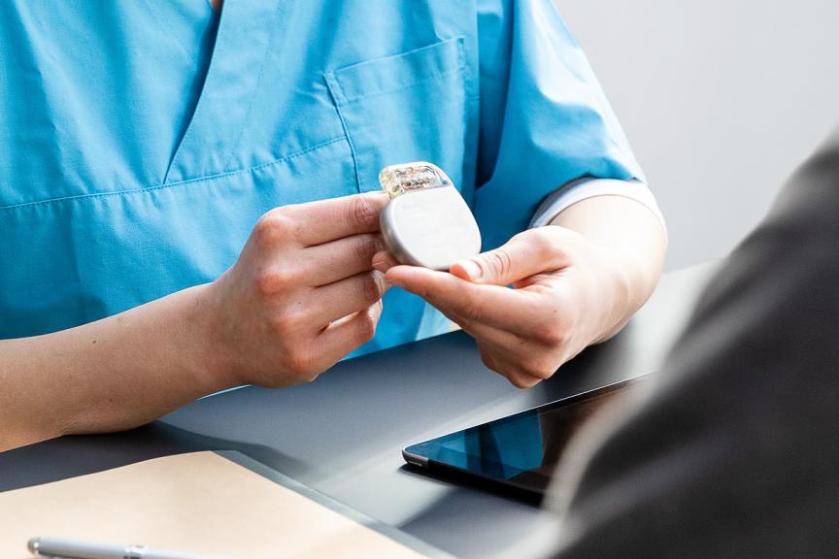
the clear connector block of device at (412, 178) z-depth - 31.9 inches
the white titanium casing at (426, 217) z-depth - 31.0 inches
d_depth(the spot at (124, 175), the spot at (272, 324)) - 5.9 inches
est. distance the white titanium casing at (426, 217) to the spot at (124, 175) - 10.2 inches
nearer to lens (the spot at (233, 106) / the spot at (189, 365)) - the spot at (189, 365)
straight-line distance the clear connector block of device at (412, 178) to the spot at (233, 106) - 8.8 inches
